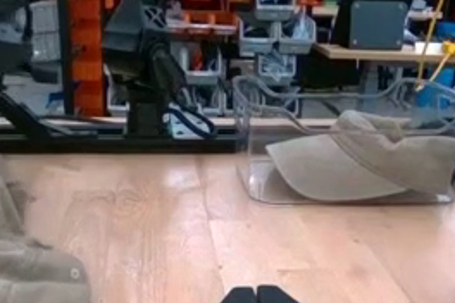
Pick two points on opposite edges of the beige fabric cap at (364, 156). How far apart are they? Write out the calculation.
Real size ≈ 8.6 cm
Opposite edges: (364, 114), (364, 198)
Size in the image = 198 − 114 = 84 px
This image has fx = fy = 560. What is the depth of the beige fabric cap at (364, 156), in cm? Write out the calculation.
Depth = focal length × real size / size in the image = 560 × 8.6 / 84 = 57.3 cm
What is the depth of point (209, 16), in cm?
216.2
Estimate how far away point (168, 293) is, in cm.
42.5
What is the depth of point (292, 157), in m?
0.573
